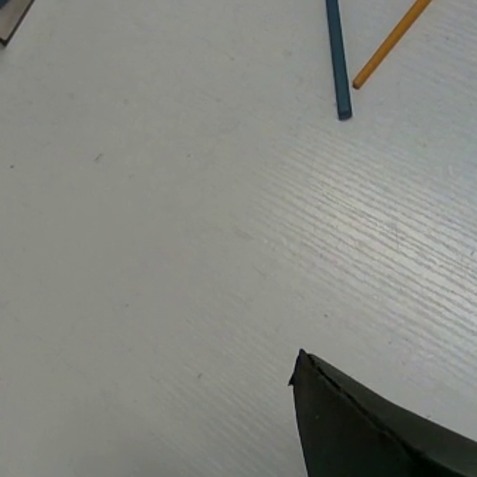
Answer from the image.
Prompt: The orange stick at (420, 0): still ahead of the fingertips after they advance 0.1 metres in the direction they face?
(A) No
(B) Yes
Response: B

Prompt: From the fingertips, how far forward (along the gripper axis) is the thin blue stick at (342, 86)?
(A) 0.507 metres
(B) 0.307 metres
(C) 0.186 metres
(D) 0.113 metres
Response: C

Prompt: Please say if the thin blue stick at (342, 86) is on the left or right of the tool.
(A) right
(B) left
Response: A

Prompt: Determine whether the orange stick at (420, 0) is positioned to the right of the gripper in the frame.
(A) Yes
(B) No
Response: A

